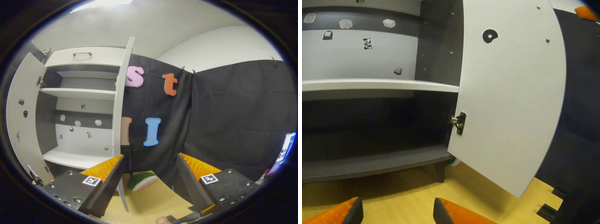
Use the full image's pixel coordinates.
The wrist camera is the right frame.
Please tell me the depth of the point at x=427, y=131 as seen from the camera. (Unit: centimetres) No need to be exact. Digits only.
55

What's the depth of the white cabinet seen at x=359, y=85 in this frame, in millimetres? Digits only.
251

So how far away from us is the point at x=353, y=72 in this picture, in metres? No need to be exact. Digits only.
0.46

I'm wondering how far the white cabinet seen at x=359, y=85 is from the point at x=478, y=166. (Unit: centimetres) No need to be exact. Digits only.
33

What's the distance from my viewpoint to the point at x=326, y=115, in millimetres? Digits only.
420

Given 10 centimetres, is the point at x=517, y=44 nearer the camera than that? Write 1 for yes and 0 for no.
0

